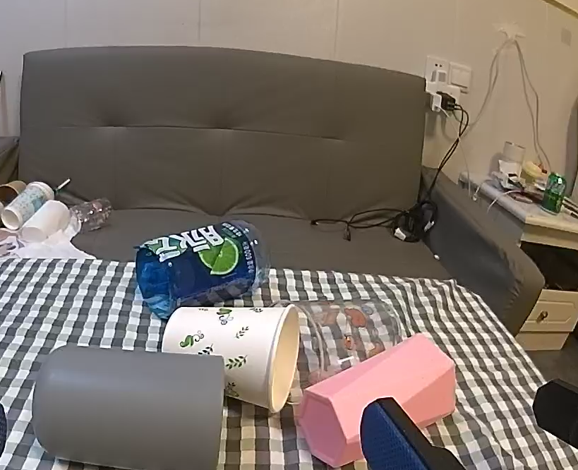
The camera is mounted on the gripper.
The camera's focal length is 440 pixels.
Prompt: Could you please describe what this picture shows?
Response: Several containers, including a grey cylinder, a paper cup with a leaf design, a pink faceted object, a clear container and a blue-labelled bottle, lie on a cloth-covered surface in front of a sofa.

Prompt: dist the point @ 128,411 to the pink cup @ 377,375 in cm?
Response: 14.6 cm

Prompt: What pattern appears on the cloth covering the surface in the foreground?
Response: The cloth has a checked pattern in dark and white.

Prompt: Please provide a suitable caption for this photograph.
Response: Assorted cups and containers lie on their sides in front of a sofa.

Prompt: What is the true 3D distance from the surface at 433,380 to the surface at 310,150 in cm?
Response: The distance is about 95.2 cm.

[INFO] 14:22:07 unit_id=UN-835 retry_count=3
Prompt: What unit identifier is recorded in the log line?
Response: The recorded unit identifier is UN-835.

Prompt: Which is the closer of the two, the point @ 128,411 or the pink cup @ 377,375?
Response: I'd say the point @ 128,411.

